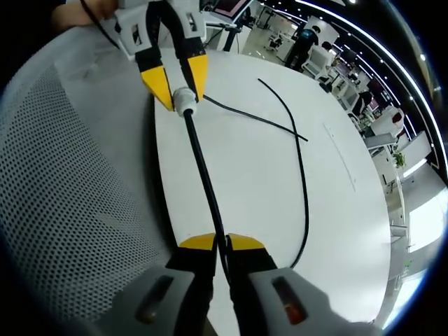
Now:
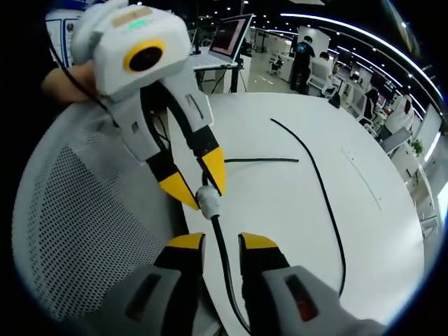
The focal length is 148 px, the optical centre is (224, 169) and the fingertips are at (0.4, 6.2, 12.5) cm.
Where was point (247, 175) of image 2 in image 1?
[226, 120]
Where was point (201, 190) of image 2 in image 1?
[179, 89]
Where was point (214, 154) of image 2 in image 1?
[200, 59]
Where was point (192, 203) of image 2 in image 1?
[168, 101]
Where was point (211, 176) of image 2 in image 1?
[192, 77]
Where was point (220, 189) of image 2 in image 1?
[198, 93]
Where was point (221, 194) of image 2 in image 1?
[198, 100]
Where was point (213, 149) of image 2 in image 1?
[200, 55]
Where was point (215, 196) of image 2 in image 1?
[191, 95]
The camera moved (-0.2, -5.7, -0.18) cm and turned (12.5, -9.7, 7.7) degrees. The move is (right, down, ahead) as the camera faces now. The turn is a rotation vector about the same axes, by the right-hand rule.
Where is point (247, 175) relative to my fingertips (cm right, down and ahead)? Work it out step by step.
In image 1: (226, 120)
Lens distortion: too large to triangulate
Depth by eye: about 32.5 cm
Right of the camera = (x - centre x) * depth / focal length = (247 - 224) * 32.5 / 148 = 5.1 cm
Down from the camera = (y - centre y) * depth / focal length = (175 - 169) * 32.5 / 148 = 1.3 cm
Offset = (right, down, depth) - fingertips = (5.1, 1.3, 32.5) - (0.4, 6.2, 12.5) = (4.7, -4.9, 20.0) cm
Is that point where the fingertips would close? no
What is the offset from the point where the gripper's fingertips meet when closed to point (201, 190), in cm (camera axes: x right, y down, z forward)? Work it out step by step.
In image 1: (179, 89)
Lens distortion: too large to triangulate
Depth by eye: about 13.9 cm
Right of the camera = (x - centre x) * depth / focal length = (201 - 224) * 13.9 / 148 = -2.2 cm
Down from the camera = (y - centre y) * depth / focal length = (190 - 169) * 13.9 / 148 = 2.0 cm
Offset = (right, down, depth) - fingertips = (-2.2, 2.0, 13.9) - (0.4, 6.2, 12.5) = (-2.6, -4.2, 1.4) cm
Is that point where the fingertips would close? no
